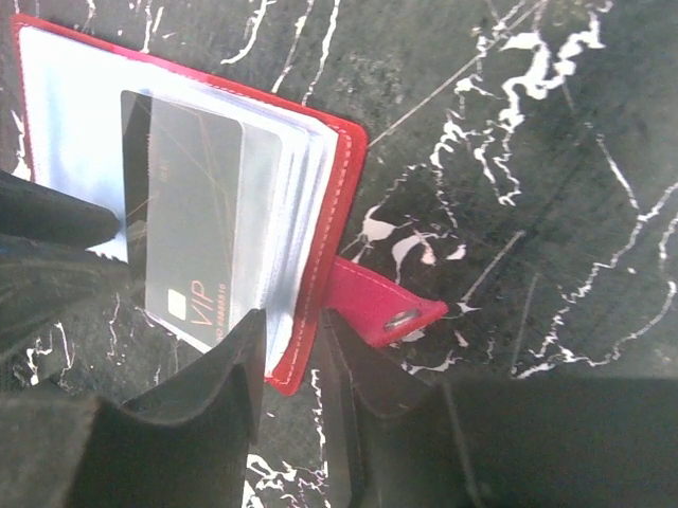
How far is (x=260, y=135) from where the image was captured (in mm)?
130

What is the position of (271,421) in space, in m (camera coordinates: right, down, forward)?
(-0.028, 0.070, 0.190)

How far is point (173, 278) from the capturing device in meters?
0.167

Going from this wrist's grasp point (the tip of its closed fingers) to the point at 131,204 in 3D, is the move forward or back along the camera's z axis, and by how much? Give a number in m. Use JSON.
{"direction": "forward", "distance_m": 0.021}

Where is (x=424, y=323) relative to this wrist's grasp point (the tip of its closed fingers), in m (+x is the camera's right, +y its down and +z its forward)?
(0.040, 0.000, -0.010)

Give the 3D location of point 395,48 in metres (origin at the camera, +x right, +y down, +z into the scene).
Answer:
(0.014, -0.052, 0.119)

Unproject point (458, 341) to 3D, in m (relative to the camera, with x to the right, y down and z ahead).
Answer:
(0.034, 0.026, 0.138)

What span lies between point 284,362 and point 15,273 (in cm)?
9.6

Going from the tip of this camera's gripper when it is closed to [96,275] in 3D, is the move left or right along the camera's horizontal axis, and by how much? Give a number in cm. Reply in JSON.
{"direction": "left", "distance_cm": 7.3}

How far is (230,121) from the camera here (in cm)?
13.4

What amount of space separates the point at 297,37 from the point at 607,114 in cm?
8.1

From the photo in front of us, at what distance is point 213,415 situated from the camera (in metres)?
0.068

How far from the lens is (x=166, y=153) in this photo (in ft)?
0.496

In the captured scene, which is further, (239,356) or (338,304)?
(338,304)

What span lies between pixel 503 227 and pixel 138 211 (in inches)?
4.99

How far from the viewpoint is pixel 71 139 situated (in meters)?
0.180

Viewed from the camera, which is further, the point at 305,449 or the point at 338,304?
the point at 305,449

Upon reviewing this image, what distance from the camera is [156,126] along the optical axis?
5.94 inches

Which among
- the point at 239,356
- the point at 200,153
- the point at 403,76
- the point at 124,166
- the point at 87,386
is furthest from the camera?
the point at 87,386

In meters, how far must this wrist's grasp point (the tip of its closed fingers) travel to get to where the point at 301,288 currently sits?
0.011

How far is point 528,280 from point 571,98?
0.045 m

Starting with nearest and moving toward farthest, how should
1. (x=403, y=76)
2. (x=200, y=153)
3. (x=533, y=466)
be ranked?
1. (x=533, y=466)
2. (x=403, y=76)
3. (x=200, y=153)

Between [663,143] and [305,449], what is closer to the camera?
[663,143]

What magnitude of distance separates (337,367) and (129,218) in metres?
0.115

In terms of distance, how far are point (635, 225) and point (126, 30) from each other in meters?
0.167

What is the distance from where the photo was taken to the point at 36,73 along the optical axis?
0.587ft

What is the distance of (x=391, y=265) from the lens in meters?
0.140
